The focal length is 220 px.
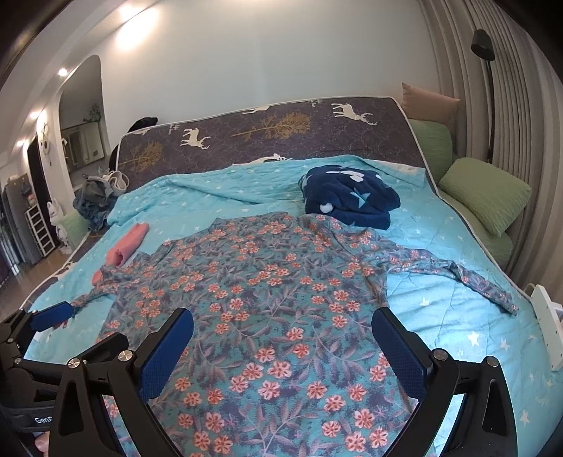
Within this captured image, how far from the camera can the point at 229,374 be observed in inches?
7.06

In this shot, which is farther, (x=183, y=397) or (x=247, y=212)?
(x=247, y=212)

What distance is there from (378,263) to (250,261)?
0.667 ft

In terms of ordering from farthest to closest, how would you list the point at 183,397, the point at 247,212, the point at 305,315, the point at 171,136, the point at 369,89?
1. the point at 171,136
2. the point at 369,89
3. the point at 247,212
4. the point at 305,315
5. the point at 183,397

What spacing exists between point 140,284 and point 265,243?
0.244m

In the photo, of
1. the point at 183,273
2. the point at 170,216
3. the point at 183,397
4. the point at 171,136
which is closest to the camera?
the point at 183,397

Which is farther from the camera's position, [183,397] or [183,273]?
[183,273]

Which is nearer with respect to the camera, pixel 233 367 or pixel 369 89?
pixel 233 367

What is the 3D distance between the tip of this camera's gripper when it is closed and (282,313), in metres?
0.122

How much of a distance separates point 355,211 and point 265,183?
0.503 m

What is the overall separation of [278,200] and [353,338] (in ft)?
2.118

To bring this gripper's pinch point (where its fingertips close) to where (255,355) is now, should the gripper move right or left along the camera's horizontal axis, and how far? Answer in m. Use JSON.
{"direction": "left", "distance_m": 0.028}

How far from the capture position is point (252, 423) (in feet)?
0.458

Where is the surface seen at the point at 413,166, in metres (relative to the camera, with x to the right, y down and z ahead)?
(0.575, -0.355, 0.789)

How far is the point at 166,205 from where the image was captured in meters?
0.892

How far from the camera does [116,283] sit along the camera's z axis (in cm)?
31.8

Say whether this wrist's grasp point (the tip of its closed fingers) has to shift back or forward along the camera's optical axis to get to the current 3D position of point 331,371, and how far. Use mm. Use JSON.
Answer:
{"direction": "forward", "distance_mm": 44}

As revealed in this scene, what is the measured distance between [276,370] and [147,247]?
0.477 meters

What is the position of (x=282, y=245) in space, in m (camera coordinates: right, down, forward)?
(-0.002, -0.004, 0.386)

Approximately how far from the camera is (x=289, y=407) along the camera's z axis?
15.0cm

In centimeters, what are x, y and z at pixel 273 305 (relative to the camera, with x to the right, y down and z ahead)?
(-1.1, 7.1, 25.9)

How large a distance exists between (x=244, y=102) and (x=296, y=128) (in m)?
0.445

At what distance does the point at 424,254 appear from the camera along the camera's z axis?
34.2cm

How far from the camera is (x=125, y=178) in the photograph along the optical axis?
1070 mm

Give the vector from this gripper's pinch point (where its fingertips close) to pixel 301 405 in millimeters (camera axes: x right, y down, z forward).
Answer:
(14, 100, 22)

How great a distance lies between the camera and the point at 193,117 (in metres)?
1.170

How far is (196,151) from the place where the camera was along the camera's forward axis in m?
1.085
